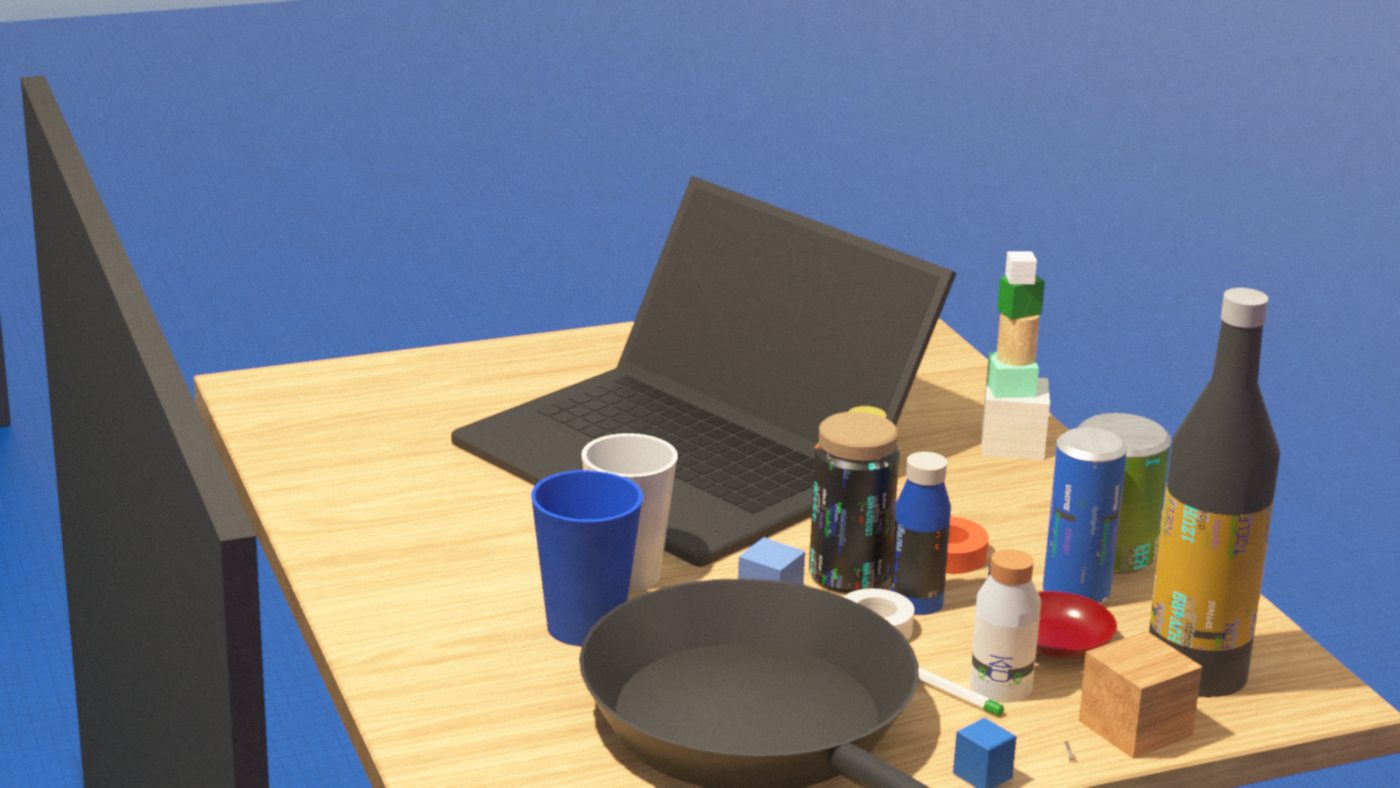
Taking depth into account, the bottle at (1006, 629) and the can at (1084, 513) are 16 centimetres apart.
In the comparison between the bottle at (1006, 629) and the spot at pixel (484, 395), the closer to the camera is the bottle at (1006, 629).
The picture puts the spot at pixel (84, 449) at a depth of 199 centimetres.
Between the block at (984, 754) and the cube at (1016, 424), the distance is 52 centimetres.
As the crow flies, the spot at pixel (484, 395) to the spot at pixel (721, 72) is 355 centimetres.
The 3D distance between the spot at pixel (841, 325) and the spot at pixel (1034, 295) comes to 17 centimetres.
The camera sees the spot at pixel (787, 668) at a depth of 181 centimetres.
